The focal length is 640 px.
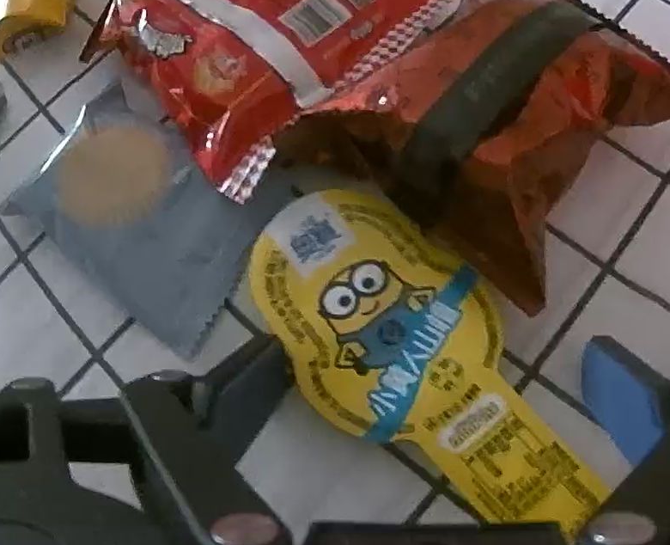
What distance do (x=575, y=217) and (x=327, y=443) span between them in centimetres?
9.4

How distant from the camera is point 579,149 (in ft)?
0.51

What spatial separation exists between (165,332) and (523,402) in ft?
0.32

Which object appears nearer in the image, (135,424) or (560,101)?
(135,424)

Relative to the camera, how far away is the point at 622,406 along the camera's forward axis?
0.11 metres

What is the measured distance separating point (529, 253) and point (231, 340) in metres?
0.08

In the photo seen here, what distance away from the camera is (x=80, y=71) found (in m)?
0.22

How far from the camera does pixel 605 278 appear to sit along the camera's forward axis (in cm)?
16.7

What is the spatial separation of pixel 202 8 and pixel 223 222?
68 mm

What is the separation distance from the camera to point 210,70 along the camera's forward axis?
0.18 m

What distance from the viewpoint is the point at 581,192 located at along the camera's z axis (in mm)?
178

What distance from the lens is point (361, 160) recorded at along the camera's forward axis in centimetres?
16.5

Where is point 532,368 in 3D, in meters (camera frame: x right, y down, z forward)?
(0.051, 0.026, 0.161)

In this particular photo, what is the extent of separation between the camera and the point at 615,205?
175mm

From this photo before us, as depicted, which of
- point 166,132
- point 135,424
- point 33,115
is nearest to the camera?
point 135,424

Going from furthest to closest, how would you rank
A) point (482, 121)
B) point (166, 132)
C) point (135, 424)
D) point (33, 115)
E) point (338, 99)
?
point (33, 115) > point (166, 132) > point (338, 99) > point (482, 121) > point (135, 424)

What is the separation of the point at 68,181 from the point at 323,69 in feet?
0.28

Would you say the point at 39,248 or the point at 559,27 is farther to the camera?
the point at 39,248

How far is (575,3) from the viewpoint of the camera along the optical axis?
16.8 cm

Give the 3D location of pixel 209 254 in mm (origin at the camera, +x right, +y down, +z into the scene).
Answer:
(-36, -4, 179)

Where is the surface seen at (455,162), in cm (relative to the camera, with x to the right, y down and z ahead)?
(2.8, -2.5, 14.5)

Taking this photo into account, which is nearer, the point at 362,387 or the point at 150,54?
the point at 362,387

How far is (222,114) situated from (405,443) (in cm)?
10.1
